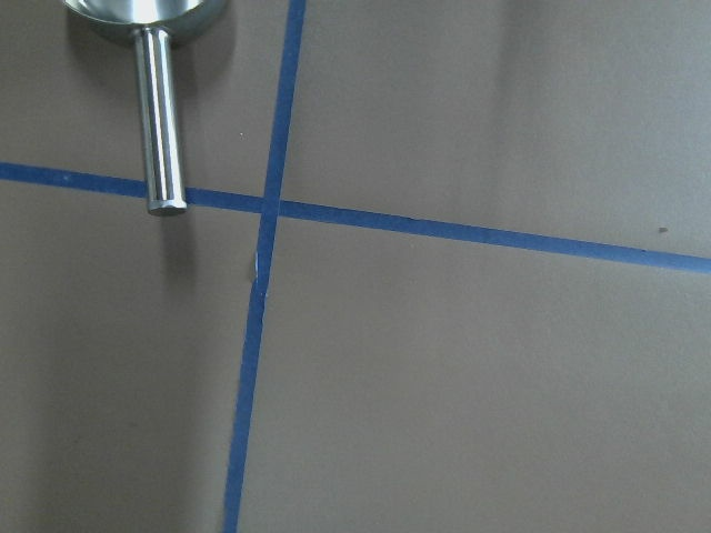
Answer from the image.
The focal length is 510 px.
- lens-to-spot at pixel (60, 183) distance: 296 mm.
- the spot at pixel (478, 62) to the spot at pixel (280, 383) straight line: 236 mm.
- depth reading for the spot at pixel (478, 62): 327 mm.
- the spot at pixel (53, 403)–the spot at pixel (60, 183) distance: 127 mm.
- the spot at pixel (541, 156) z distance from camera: 331 mm.
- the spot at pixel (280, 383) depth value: 309 mm.
